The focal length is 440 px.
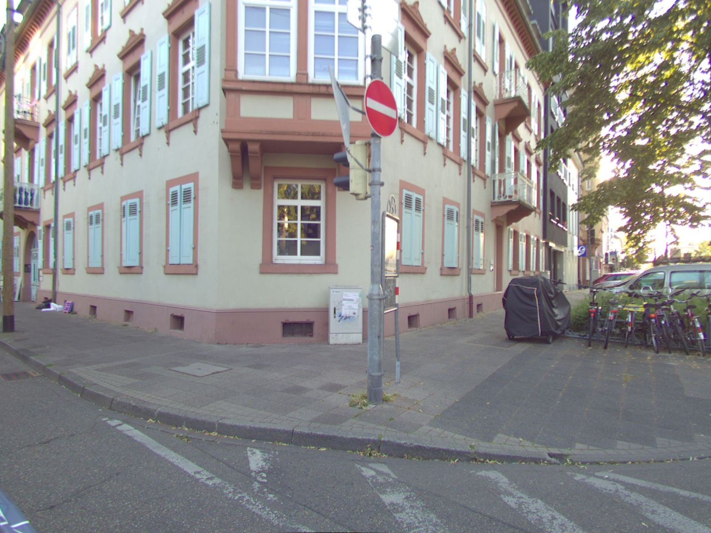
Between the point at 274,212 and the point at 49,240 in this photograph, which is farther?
the point at 49,240

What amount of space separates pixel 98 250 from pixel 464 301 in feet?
34.6

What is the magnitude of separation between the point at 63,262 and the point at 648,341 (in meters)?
16.3

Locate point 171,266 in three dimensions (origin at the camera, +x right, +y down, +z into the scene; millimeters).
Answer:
(-3908, 1, 9266)

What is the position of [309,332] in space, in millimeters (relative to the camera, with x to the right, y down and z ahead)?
(-893, 1219, 8474)

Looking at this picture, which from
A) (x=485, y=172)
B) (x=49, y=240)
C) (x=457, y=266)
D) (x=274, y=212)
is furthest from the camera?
(x=49, y=240)

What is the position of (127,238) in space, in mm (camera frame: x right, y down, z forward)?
(-5647, -669, 10730)

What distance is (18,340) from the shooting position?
873 centimetres

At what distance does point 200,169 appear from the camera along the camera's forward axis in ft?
28.2

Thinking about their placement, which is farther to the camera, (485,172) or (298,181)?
(485,172)

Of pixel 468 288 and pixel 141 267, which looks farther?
pixel 468 288

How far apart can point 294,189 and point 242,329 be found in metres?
3.40

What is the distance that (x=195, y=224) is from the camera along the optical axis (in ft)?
28.5

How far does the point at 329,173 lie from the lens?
8.40 meters

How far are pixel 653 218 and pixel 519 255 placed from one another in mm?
12750

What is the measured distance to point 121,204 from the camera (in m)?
11.2

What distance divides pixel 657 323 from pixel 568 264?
1053 inches

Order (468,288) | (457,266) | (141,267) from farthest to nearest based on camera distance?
1. (468,288)
2. (457,266)
3. (141,267)

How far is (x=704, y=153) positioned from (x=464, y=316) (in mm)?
19100

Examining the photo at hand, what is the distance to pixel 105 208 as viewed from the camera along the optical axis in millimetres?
12046

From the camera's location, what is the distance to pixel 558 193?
27359mm

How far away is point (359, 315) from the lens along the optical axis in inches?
314

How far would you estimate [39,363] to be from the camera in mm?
6545
